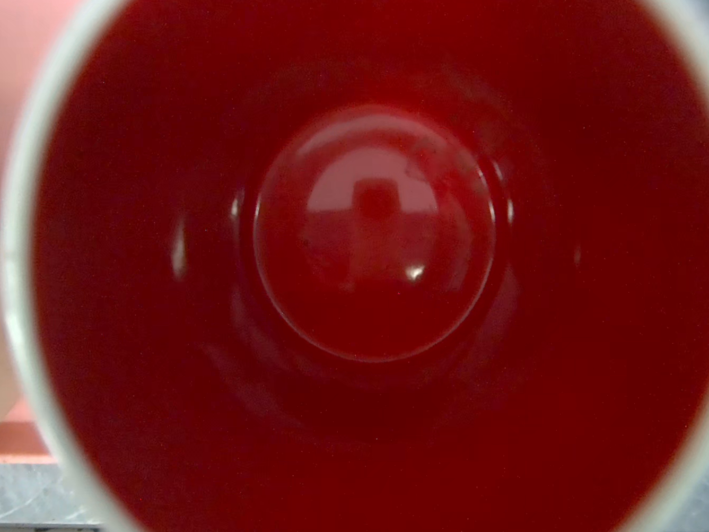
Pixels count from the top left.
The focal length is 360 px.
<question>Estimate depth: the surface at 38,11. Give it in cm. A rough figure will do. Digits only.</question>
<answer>11</answer>
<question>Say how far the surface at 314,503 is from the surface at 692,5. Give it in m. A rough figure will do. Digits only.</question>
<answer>0.16</answer>
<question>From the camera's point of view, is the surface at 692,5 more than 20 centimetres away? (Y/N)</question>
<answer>N</answer>
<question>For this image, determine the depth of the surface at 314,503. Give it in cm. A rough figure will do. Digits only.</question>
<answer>6</answer>
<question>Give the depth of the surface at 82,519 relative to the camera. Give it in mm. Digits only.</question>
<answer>151</answer>
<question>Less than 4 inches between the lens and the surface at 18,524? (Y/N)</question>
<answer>N</answer>
